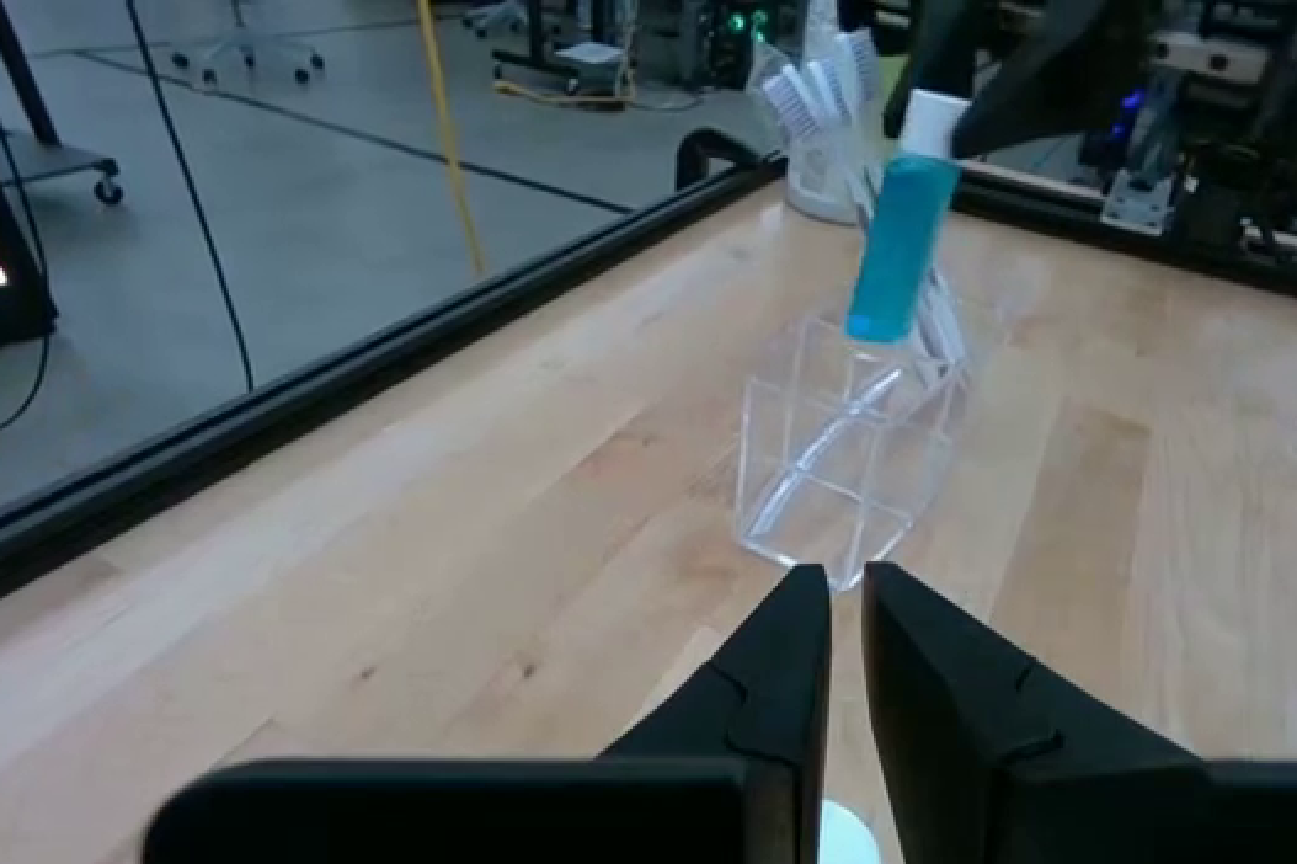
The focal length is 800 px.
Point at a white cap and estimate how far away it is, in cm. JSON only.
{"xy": [933, 114], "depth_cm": 26.8}
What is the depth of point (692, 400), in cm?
41.0
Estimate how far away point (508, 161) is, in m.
3.34
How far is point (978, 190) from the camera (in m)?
0.70
